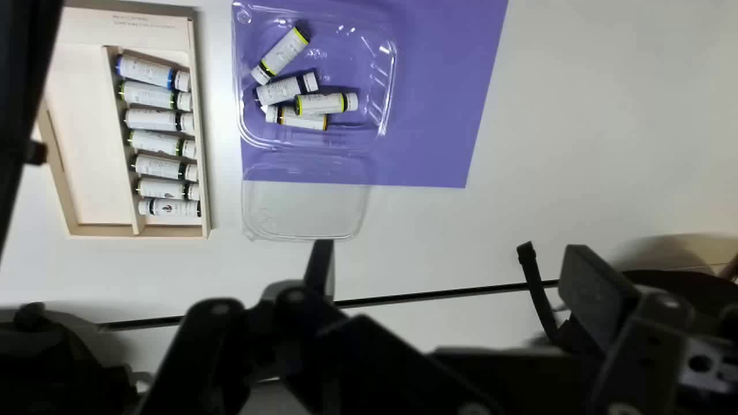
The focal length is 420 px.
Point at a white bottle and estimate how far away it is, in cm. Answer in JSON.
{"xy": [290, 45], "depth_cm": 48.7}
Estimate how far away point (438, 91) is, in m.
0.57
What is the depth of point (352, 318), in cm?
9.8
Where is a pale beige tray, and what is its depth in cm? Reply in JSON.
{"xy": [83, 131], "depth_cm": 52.3}
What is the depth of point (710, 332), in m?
0.11
